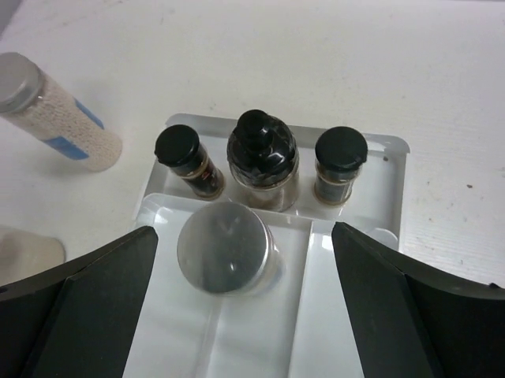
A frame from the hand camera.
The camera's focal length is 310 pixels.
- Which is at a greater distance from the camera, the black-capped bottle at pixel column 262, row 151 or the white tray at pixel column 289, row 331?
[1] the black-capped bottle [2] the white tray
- 2
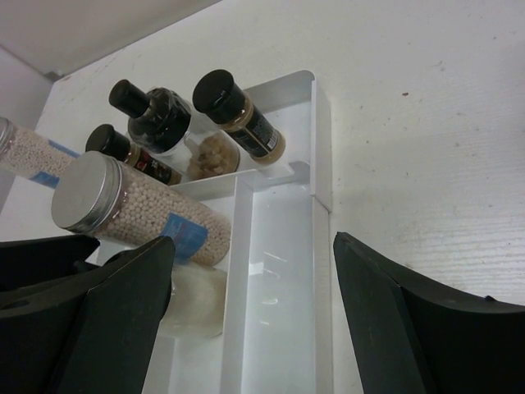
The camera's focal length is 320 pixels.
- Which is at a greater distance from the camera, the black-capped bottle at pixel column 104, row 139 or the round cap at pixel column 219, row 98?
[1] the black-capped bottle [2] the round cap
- 1
